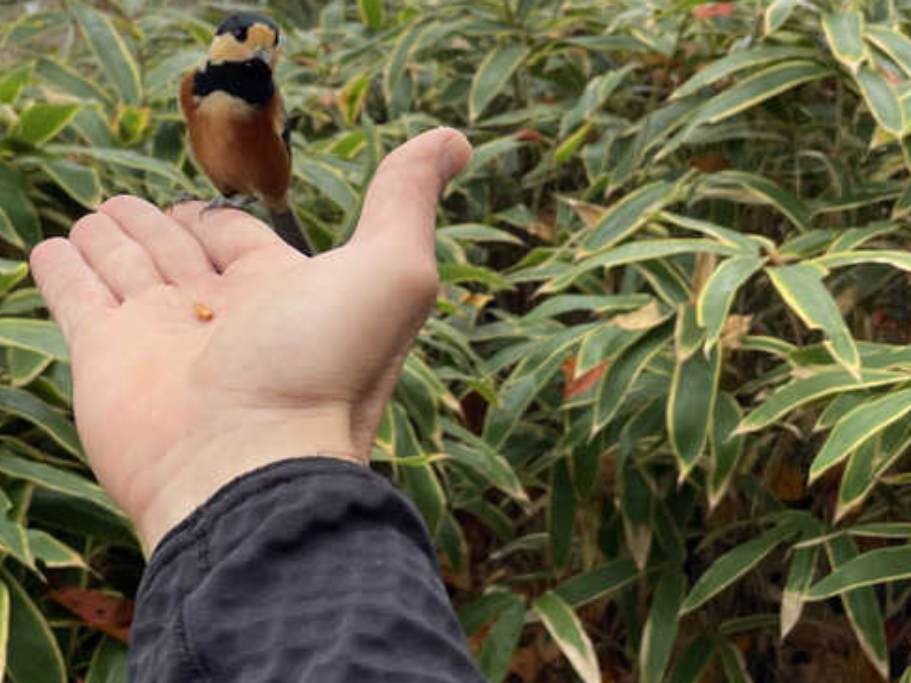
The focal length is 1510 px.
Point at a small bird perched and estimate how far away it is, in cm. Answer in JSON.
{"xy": [242, 119], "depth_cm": 60.6}
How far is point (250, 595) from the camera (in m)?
0.376
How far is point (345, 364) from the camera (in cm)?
45.5
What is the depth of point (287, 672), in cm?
36.1
